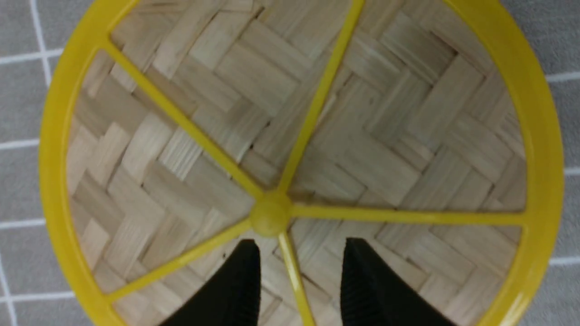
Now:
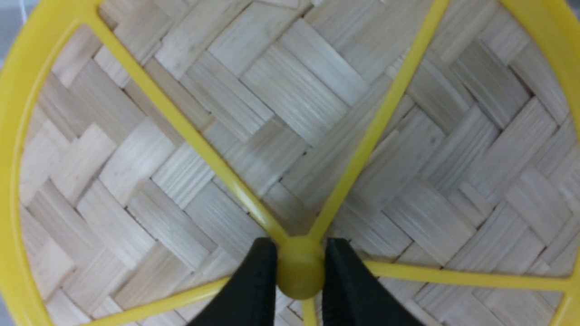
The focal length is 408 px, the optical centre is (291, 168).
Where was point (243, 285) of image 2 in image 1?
on the gripper
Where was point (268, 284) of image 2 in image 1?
on the gripper
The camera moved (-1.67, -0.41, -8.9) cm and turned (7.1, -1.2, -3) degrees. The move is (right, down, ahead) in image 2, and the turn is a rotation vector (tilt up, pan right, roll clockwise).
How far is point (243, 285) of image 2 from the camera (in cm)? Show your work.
Match in image 1: it moves with the camera, so can't triangulate
Depth: about 8.8 cm
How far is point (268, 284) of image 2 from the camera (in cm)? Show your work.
Match in image 1: it moves with the camera, so can't triangulate
Depth: about 9.2 cm
